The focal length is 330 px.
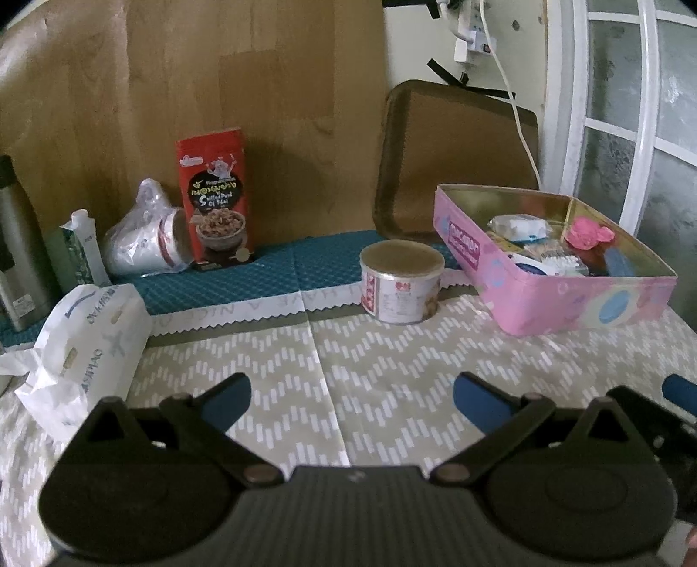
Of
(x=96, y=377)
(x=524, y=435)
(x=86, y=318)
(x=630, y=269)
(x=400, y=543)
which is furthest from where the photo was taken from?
(x=630, y=269)

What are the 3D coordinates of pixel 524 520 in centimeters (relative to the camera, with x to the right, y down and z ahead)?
(2.8, 3.6, 3.8)

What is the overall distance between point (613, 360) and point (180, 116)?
0.631 m

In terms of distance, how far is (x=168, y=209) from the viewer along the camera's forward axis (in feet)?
1.296

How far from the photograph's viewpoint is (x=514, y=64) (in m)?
0.475

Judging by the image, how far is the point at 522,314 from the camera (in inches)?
10.76

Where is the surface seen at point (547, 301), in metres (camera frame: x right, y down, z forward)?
(0.178, 0.003, 0.263)

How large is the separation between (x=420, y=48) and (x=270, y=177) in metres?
0.342

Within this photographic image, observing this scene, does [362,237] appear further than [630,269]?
Yes

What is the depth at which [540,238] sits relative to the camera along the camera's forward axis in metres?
0.399

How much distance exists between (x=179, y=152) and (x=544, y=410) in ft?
1.362

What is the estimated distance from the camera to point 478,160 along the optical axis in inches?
20.96

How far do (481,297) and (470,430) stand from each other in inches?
6.92

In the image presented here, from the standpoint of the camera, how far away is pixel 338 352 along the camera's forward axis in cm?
27.6

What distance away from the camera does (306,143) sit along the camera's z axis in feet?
1.512

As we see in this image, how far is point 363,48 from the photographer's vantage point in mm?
395

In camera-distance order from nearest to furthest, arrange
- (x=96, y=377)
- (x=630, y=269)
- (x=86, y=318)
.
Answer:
(x=96, y=377) < (x=86, y=318) < (x=630, y=269)

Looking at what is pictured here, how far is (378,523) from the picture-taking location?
0.043 meters

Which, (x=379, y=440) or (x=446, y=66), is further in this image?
(x=446, y=66)

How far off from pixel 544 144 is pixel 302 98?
1.764ft

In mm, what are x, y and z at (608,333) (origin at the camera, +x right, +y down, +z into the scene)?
(283, 40, 280)

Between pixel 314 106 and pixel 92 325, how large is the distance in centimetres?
41.9

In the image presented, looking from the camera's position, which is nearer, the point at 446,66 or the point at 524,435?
the point at 524,435
